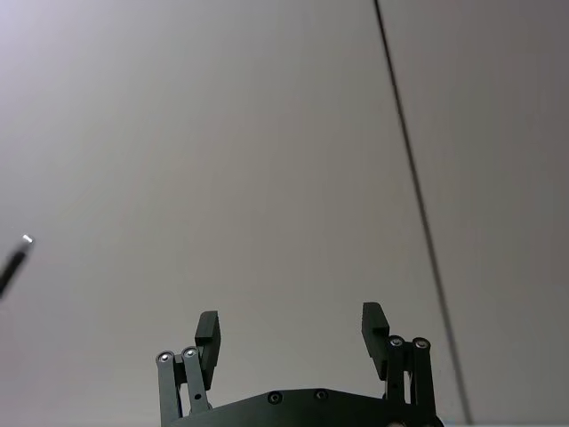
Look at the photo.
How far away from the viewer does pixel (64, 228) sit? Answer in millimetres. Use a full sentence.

Relative to the camera, pixel (64, 228) sits at a depth of 511 millimetres.

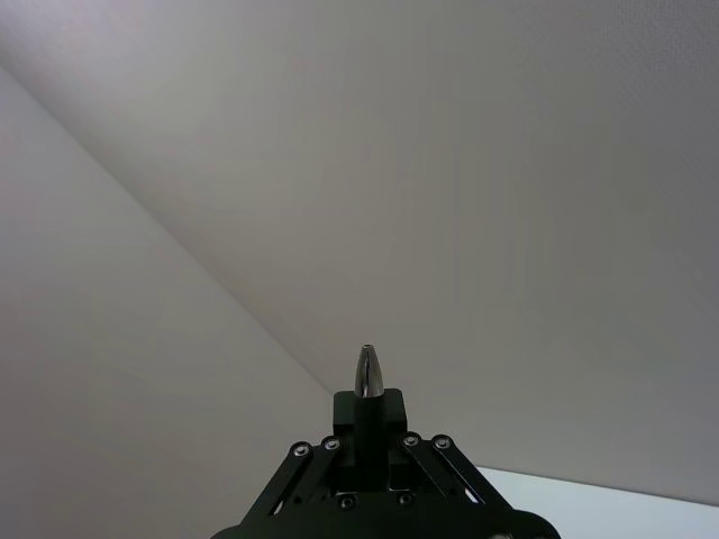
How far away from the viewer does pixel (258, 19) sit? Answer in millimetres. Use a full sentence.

Relative to the camera, pixel (258, 19) sits at a depth of 301 millimetres.

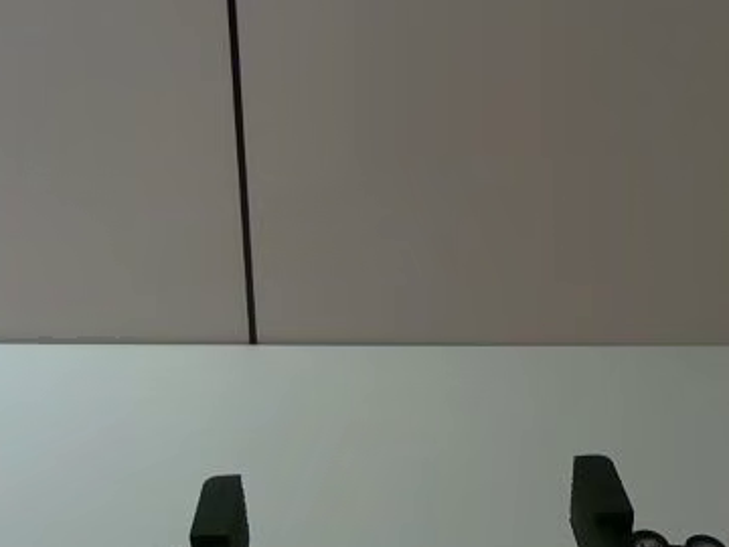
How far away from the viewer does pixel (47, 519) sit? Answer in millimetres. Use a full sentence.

Relative to the camera, pixel (47, 519) sits at a depth of 365 millimetres.

